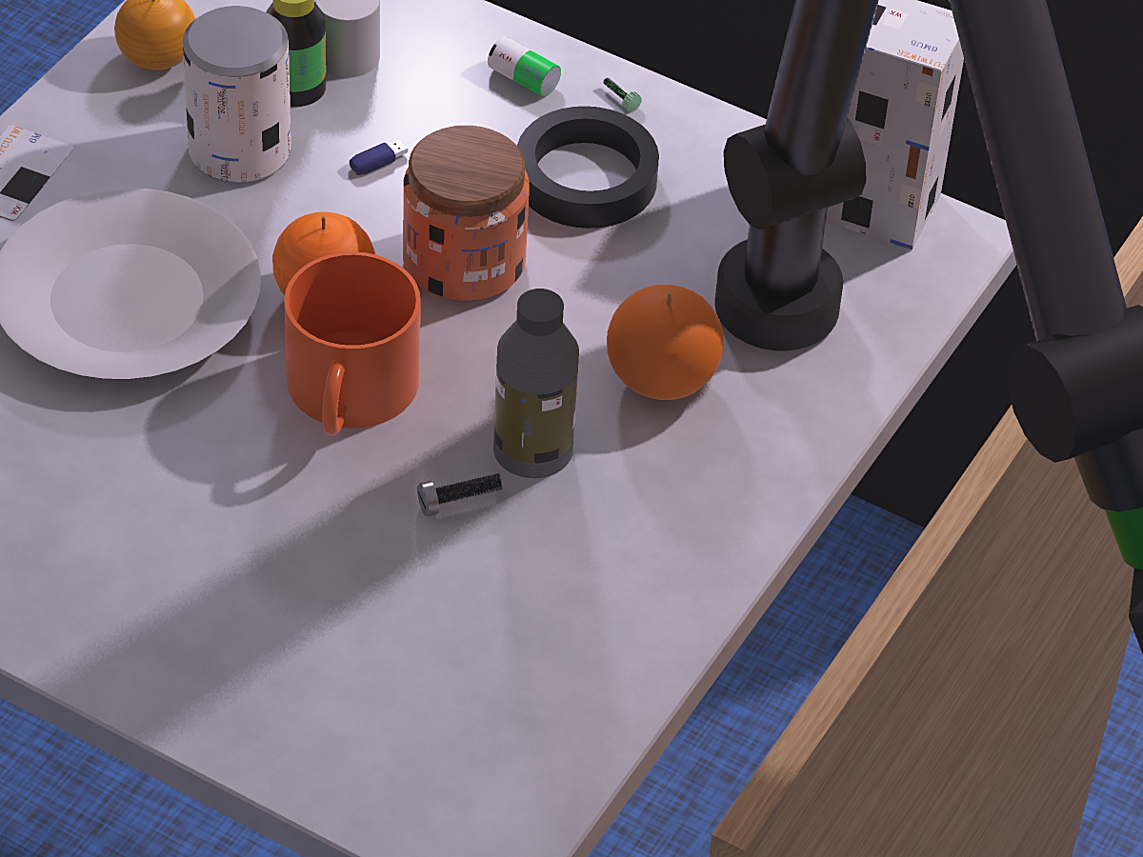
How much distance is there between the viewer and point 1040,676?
2.390 metres

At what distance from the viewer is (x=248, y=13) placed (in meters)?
2.389

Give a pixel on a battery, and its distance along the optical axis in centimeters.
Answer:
(524, 66), 249.6 centimeters

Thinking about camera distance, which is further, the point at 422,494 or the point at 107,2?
the point at 107,2

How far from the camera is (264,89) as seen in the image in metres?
2.369

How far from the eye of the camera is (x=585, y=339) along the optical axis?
2.341 metres

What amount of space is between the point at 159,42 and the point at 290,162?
13.4cm

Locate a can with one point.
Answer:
(237,93)

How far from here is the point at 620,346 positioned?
226.7 cm

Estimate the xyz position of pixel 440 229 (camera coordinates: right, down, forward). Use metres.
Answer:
(-0.089, -0.135, 2.307)

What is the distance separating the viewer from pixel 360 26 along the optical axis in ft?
8.132

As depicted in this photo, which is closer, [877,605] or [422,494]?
[877,605]

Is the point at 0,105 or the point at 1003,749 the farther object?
the point at 0,105

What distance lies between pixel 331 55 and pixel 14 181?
255 mm

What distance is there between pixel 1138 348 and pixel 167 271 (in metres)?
0.810

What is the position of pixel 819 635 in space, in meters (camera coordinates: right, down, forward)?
(0.227, 0.189, 3.090)

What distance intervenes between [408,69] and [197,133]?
7.60 inches

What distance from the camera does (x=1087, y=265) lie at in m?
1.820

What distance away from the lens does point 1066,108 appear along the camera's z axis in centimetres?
184.7
